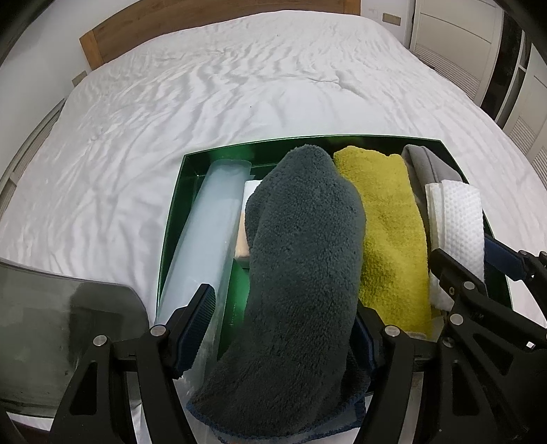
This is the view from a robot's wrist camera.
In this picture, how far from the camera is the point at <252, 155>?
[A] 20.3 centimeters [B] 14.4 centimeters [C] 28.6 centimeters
A

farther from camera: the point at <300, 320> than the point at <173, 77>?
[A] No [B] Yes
A

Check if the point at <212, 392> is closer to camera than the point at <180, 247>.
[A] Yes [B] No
A

